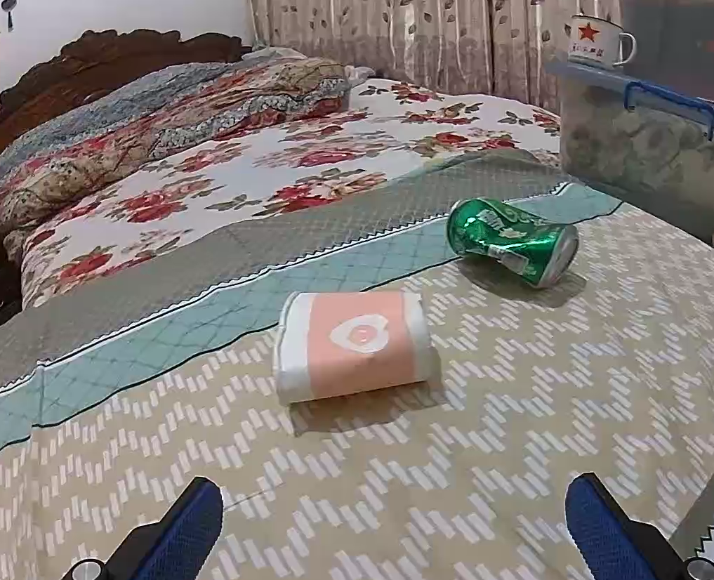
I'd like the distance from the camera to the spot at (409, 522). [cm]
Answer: The camera sees the spot at (409, 522) at a depth of 18.0cm.
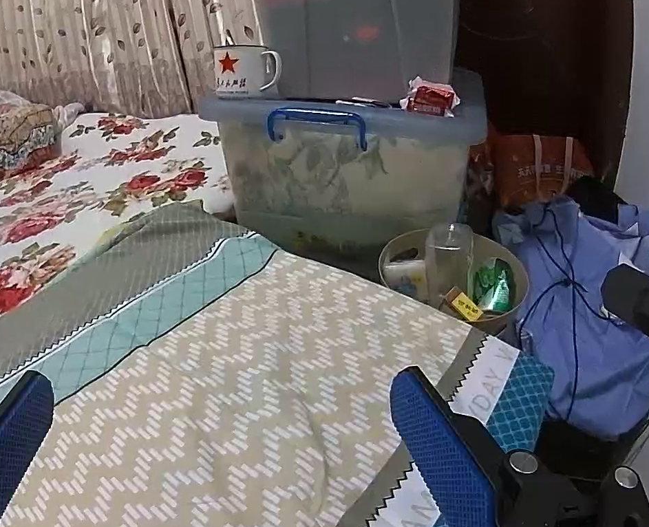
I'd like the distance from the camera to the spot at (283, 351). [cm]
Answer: The camera sees the spot at (283, 351) at a depth of 42.4cm.
